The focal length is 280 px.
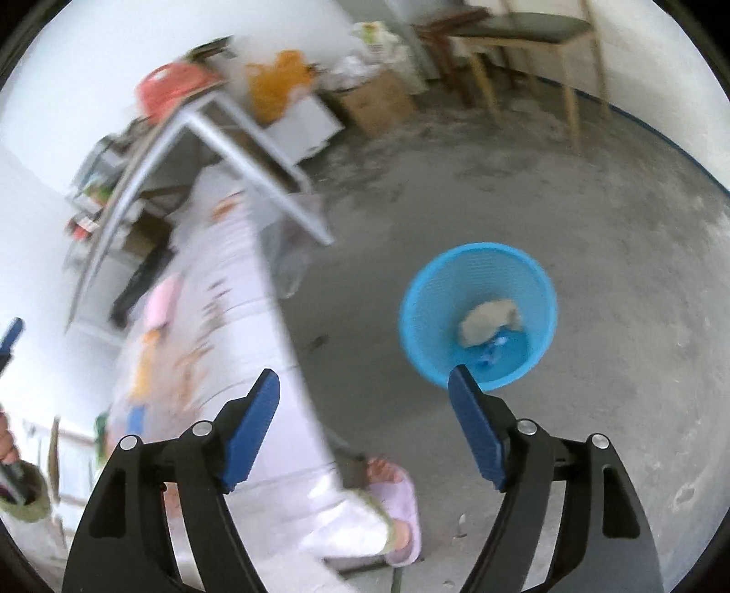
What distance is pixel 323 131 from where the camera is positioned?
1337mm

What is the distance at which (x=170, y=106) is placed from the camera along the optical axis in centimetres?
57.7

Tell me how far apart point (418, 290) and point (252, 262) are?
10.96 inches

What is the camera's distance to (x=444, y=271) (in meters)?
0.492

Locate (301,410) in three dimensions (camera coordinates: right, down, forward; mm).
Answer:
(-51, 93, 222)

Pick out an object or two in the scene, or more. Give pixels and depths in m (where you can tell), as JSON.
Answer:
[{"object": "lilac slipper", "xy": [397, 507]}, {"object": "bin", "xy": [424, 297], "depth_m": 0.498}]

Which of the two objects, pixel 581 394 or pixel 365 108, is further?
pixel 365 108

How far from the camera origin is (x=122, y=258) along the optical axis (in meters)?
1.335

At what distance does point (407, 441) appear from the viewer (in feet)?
1.879

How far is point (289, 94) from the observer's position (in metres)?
1.233

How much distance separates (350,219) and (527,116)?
837 millimetres

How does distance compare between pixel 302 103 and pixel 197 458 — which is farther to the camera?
pixel 302 103

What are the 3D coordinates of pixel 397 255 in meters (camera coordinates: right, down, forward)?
(0.107, -0.137, 0.825)

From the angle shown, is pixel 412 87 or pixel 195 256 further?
pixel 412 87

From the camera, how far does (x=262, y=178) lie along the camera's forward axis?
74.4 centimetres

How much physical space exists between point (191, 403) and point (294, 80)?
5.522 ft

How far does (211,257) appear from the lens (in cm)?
36.7

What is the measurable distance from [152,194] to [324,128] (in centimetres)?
120.5
